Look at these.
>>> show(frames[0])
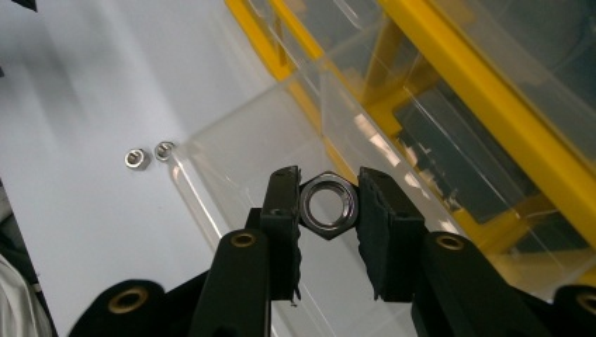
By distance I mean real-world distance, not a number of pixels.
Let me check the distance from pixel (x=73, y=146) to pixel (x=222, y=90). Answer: About 17.8 cm.
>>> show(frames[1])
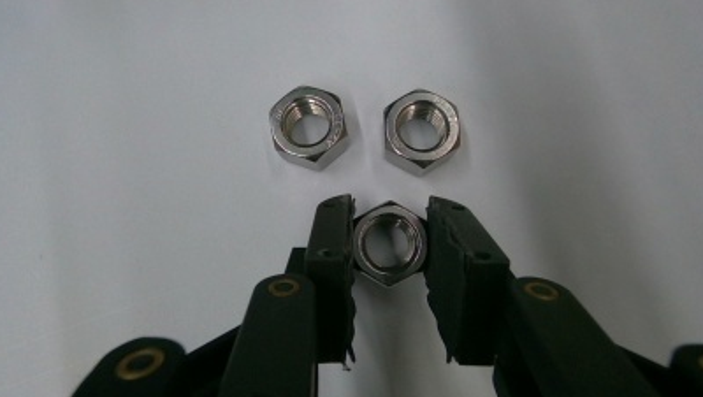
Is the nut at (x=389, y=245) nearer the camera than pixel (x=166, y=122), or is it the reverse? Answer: The nut at (x=389, y=245).
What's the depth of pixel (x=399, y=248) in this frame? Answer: About 9.9 cm.
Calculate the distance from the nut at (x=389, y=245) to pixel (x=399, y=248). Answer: About 0.3 cm.
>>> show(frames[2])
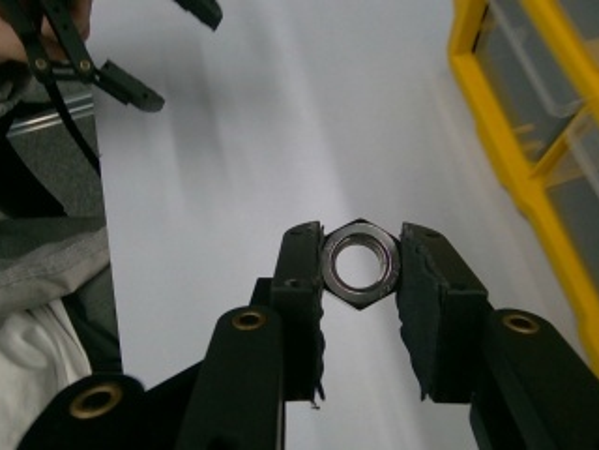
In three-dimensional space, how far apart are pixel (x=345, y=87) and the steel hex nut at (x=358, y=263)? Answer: About 16.4 cm.
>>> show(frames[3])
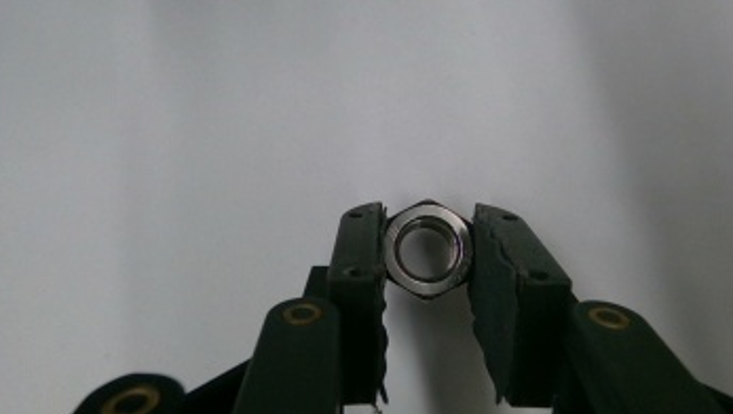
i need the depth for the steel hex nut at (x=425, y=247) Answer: About 10.5 cm.
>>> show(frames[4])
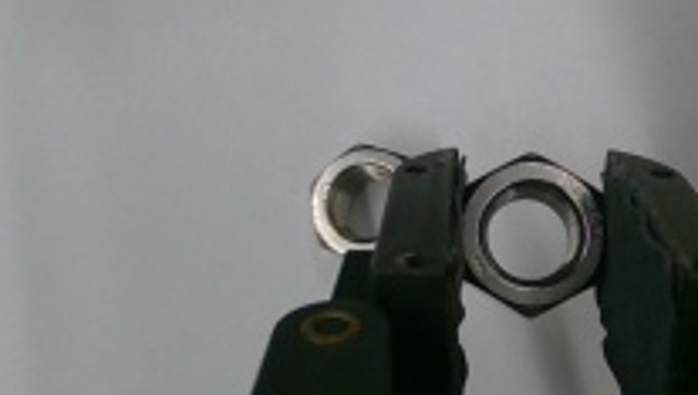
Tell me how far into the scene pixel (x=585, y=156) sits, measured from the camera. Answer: About 14.0 cm.
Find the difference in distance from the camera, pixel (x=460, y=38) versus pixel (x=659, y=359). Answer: About 7.6 cm.
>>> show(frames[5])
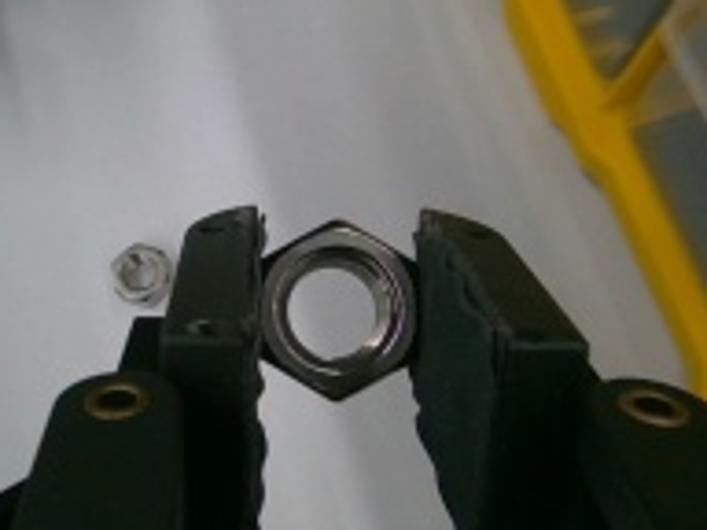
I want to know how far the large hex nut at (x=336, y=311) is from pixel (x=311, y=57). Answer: About 11.2 cm.
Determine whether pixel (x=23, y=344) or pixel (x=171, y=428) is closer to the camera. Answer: Pixel (x=171, y=428).
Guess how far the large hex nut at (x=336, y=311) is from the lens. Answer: About 30.8 cm.
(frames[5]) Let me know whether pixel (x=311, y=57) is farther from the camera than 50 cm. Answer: No.
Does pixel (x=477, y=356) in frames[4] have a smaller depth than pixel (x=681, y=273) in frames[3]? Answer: No.
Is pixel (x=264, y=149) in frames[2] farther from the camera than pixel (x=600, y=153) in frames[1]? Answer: Yes.
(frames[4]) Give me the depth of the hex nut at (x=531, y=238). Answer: About 13.0 cm.
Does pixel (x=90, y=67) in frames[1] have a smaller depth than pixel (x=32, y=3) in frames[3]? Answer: Yes.
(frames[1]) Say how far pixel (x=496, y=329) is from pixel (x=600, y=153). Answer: About 7.7 cm.
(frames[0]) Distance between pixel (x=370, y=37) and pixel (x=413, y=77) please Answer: About 8.1 cm.
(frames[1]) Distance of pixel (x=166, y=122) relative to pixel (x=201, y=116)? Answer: About 1.2 cm.
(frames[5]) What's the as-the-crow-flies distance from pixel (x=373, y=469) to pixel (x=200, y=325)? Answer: About 22.9 cm.
